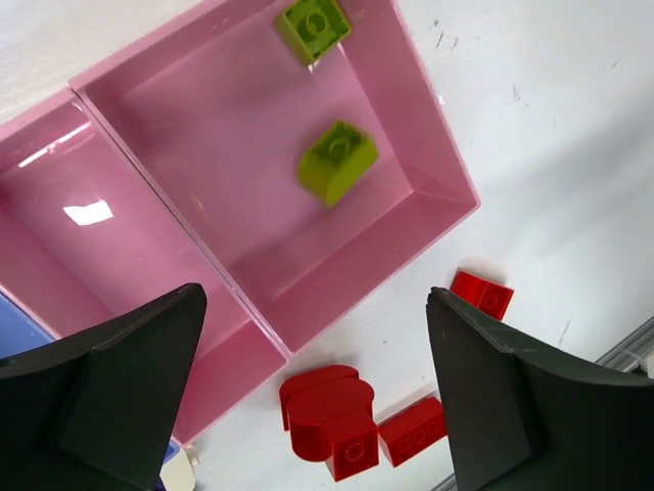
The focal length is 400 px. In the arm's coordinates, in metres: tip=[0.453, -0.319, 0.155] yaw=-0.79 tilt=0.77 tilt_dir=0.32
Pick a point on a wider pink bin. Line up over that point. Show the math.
Wider pink bin: pixel (225, 164)
Spot straight below the gripper: (241, 235)
Gap right in the image: about -0.009 m
Gap up in the image: about 0.047 m
Image right, in the arm's axes = (cos(yaw), sin(yaw)) = (cos(-0.79), sin(-0.79)) = (0.704, -0.710)
Image up, in the arm's axes = (-sin(yaw), cos(yaw)) = (0.710, 0.704)
Move = gap right * image right + gap up * image up = -0.009 * (0.704, -0.710) + 0.047 * (0.710, 0.704) = (0.027, 0.039) m
Target = tip + move = (0.453, -0.319) + (0.027, 0.039) = (0.480, -0.280) m
Length of the move = sqrt(0.027^2 + 0.039^2) = 0.047 m
Lined up to begin with (within 0.02 m)? 0.047 >= 0.02, so no
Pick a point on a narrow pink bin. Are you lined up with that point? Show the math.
Narrow pink bin: pixel (61, 276)
Spot straight below the gripper: (241, 235)
Gap right in the image: about -0.102 m
Gap up in the image: about -0.013 m
Image right, in the arm's axes = (cos(yaw), sin(yaw)) = (cos(-0.79), sin(-0.79)) = (0.704, -0.710)
Image up, in the arm's axes = (-sin(yaw), cos(yaw)) = (0.710, 0.704)
Move = gap right * image right + gap up * image up = -0.102 * (0.704, -0.710) + (-0.013) * (0.710, 0.704) = (-0.081, 0.063) m
Target = tip + move = (0.453, -0.319) + (-0.081, 0.063) = (0.372, -0.256) m
Length of the move = sqrt((-0.081)^2 + 0.063^2) = 0.103 m
Lined up (within 0.02 m)? 0.103 >= 0.02, so no
